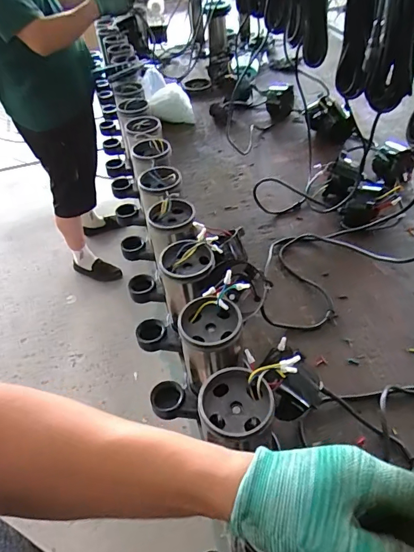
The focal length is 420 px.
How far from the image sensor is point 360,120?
1.355 metres

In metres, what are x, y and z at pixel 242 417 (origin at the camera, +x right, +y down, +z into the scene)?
(0.043, 0.171, 0.503)

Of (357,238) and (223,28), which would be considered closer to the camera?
(357,238)

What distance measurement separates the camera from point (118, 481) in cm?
29.9

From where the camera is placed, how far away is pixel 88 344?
1747 mm

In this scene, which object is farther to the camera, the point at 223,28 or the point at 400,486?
the point at 223,28

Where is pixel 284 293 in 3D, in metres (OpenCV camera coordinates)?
(0.158, 0.035, 0.850)

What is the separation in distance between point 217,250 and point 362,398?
1.117ft

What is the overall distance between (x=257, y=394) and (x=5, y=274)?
1.845 meters

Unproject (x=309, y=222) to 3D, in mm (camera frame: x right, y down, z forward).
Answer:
(250, -132, 1019)

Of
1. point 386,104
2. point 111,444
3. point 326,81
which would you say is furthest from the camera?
point 326,81

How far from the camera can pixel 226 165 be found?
1242mm

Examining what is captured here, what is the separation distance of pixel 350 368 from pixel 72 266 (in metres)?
1.621

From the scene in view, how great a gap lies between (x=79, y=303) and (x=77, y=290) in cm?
9.0

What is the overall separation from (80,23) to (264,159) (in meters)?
0.841

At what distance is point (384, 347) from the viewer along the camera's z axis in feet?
2.468

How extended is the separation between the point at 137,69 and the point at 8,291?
1.188 meters

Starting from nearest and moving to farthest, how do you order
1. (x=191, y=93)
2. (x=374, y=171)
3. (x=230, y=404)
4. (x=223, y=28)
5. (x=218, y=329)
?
1. (x=230, y=404)
2. (x=218, y=329)
3. (x=374, y=171)
4. (x=191, y=93)
5. (x=223, y=28)

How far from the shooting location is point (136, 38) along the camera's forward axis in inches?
69.21

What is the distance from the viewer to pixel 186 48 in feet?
6.405

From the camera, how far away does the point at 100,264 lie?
198.8cm

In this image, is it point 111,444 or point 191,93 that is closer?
point 111,444

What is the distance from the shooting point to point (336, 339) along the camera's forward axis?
0.772 meters
